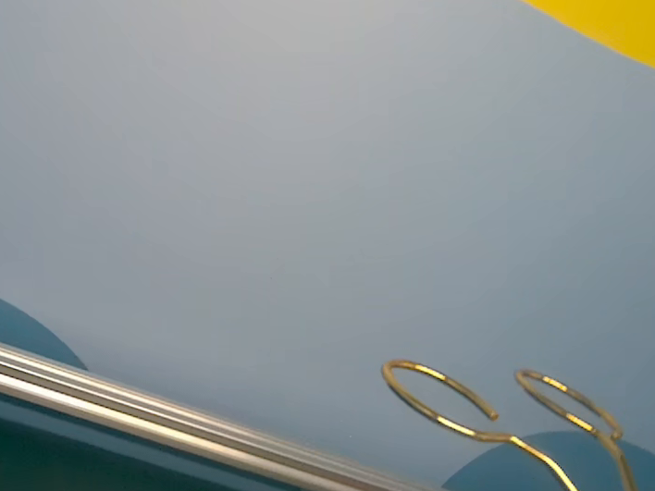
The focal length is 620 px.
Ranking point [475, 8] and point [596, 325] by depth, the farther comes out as point [596, 325].
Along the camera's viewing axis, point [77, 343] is 54 centimetres out.
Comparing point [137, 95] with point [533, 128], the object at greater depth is point [533, 128].
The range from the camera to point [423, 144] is 58 centimetres.
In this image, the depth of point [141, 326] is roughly 56 centimetres.
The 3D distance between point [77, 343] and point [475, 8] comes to 41 centimetres.
